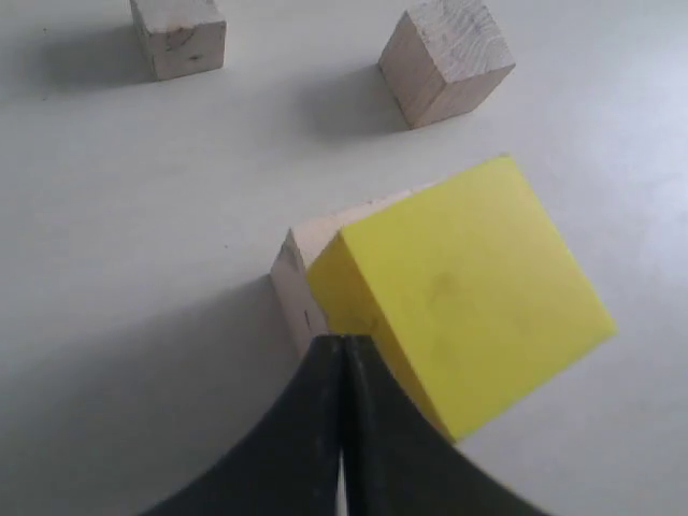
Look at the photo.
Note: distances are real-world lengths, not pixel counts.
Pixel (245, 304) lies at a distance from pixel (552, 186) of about 0.205 m.
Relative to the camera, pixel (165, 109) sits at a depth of 0.291 m.
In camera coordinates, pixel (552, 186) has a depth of 0.337 m.
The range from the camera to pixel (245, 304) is 0.269 m.
